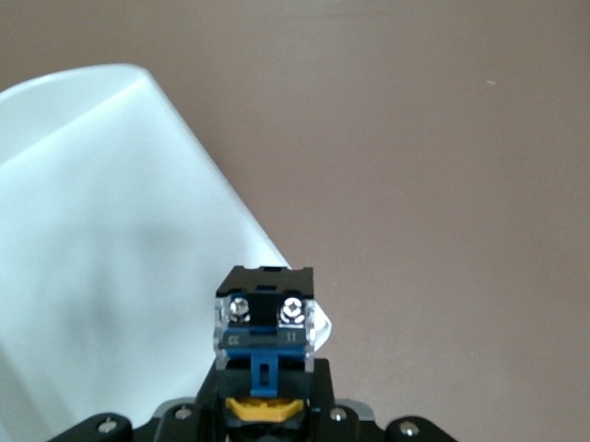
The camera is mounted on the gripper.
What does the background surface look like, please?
Plain, brownish-grey and smooth
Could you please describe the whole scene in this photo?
A black gripper at the bottom edge appears to hold a small black, blue and clear component with two metal screws, with a yellow piece just below it. Behind it on the left is a large, smooth white object with a curved edge. The rest of the view is a plain brownish-grey surface.
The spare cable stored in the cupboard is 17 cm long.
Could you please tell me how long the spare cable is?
17 cm
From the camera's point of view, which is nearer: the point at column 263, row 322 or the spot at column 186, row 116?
Going with the point at column 263, row 322.
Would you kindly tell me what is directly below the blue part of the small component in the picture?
A yellow piece
